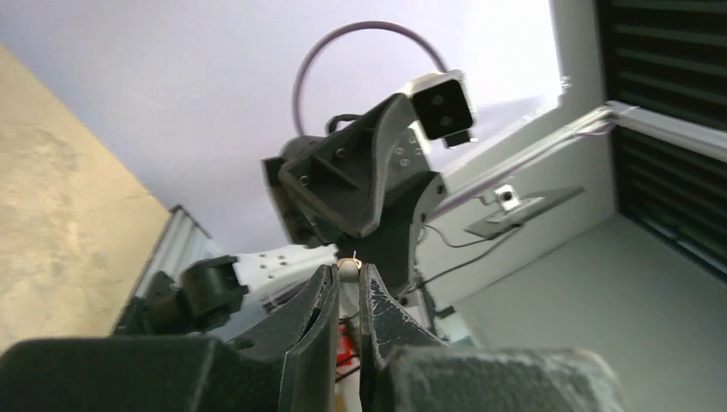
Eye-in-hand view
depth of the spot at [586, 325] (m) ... 2.74
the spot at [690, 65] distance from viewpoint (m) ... 1.95
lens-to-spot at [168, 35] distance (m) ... 0.60
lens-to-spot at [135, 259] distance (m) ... 0.57
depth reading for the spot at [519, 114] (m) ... 0.86
